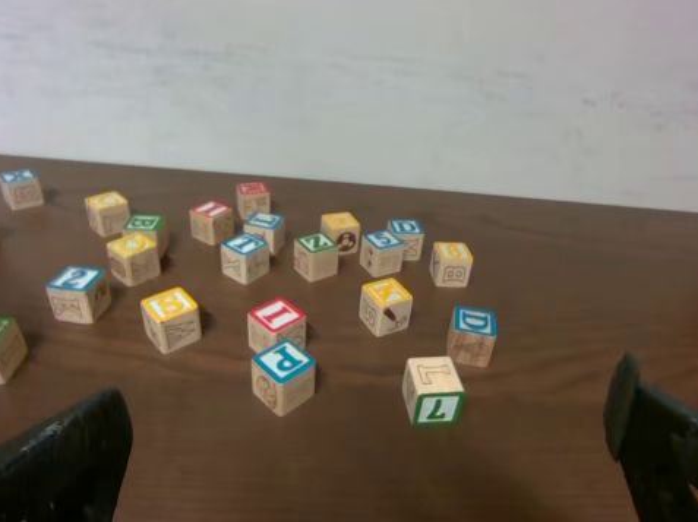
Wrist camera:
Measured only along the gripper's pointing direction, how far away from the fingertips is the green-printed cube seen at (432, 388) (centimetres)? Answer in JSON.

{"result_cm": 15.8}

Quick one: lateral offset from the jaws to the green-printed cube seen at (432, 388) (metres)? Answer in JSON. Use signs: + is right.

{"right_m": 0.040}

